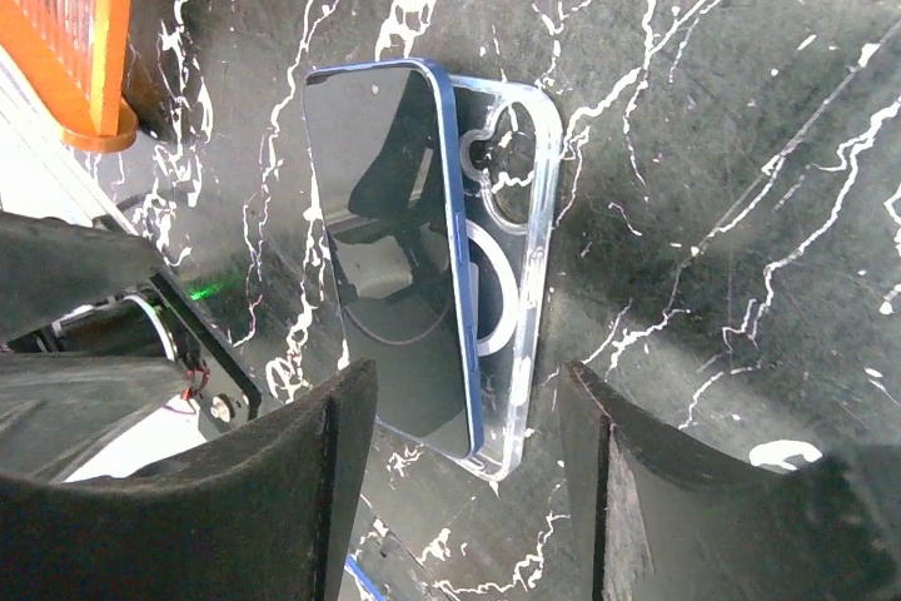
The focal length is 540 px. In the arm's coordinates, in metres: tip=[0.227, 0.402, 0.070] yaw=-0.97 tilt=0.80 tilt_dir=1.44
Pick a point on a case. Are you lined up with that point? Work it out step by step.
Case: at (508, 172)
Where the gripper would land, going straight down: (559, 312)
Offset right in the picture ≈ -0.020 m
Offset up in the picture ≈ 0.047 m
Picture right, in the arm's axes = (cos(yaw), sin(yaw)) = (cos(-0.97), sin(-0.97)) = (0.565, -0.825)
Picture up, in the arm's axes = (-sin(yaw), cos(yaw)) = (0.825, 0.565)
Move = offset right × picture right + offset up × picture up = -0.020 × (0.565, -0.825) + 0.047 × (0.825, 0.565) = (0.027, 0.043) m
New position = tip + move = (0.227, 0.402) + (0.027, 0.043) = (0.254, 0.445) m
Length of the move = √(0.027² + 0.043²) = 0.051 m
Lined up (within 0.02 m)? 0.051 ≥ 0.02, so no
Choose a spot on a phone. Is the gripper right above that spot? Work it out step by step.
Phone: at (379, 105)
Where the gripper would land, going straight down: (559, 312)
Offset right in the picture ≈ -0.056 m
Offset up in the picture ≈ 0.067 m
Picture right, in the arm's axes = (cos(yaw), sin(yaw)) = (cos(-0.97), sin(-0.97)) = (0.565, -0.825)
Picture up, in the arm's axes = (-sin(yaw), cos(yaw)) = (0.825, 0.565)
Move = offset right × picture right + offset up × picture up = -0.056 × (0.565, -0.825) + 0.067 × (0.825, 0.565) = (0.024, 0.084) m
New position = tip + move = (0.227, 0.402) + (0.024, 0.084) = (0.251, 0.486) m
Length of the move = √(0.024² + 0.084²) = 0.087 m
Lined up (within 0.02 m)? 0.087 ≥ 0.02, so no
